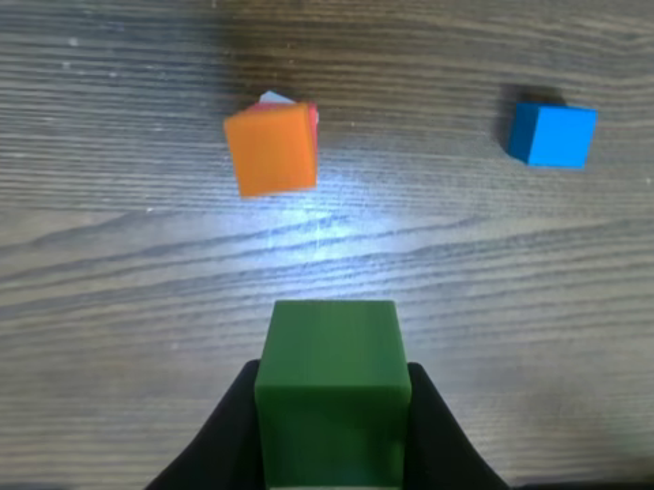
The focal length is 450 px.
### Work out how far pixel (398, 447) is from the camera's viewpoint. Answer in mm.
That's 76 millimetres.

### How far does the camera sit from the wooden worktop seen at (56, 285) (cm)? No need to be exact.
The camera is 25 centimetres from the wooden worktop seen at (56, 285).

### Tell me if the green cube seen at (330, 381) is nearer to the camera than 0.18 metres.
yes

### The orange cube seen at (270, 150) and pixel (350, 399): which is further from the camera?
The more distant is the orange cube seen at (270, 150).

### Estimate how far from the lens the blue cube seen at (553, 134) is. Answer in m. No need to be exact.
Roughly 0.19 metres from the viewpoint.

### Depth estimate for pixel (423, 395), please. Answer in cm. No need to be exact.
Pixel (423, 395) sits about 8 centimetres away.

